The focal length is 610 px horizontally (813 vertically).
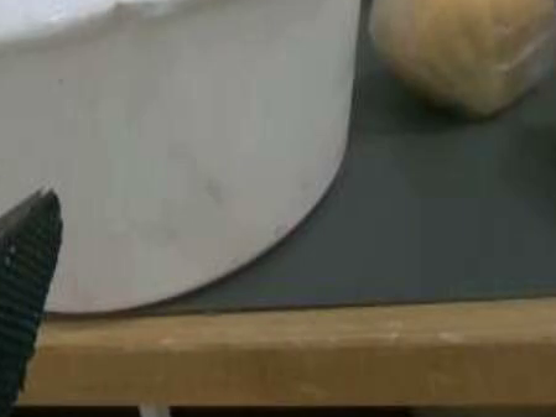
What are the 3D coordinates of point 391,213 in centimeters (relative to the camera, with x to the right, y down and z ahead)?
(4.5, 0.1, 24.5)

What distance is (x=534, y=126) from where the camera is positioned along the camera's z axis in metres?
0.27

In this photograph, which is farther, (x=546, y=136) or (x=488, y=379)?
(x=546, y=136)

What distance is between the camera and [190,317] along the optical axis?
0.23 metres

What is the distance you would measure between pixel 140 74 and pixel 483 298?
4.96 inches

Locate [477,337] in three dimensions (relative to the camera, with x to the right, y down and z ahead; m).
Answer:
(0.064, 0.031, 0.199)

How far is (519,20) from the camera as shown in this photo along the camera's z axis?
256 mm

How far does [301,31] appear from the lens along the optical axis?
0.641 ft

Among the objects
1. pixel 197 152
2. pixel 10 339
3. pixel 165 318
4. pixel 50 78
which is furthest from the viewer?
pixel 165 318

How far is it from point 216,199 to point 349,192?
0.231 feet

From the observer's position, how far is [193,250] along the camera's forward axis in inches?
8.67

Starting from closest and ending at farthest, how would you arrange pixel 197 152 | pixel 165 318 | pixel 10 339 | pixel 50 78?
pixel 10 339 → pixel 50 78 → pixel 197 152 → pixel 165 318

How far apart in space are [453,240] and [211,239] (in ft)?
0.30

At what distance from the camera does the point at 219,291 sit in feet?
0.76

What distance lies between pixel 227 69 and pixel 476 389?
11.5 cm

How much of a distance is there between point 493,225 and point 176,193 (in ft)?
0.39

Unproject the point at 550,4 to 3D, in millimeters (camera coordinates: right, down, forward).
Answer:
(121, -68, 265)

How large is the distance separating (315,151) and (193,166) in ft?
0.18

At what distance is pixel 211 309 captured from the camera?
22.8 cm

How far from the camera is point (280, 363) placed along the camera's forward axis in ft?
0.71

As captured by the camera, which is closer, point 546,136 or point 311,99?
point 311,99

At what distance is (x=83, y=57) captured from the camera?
0.16 m

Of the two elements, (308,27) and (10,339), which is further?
(308,27)
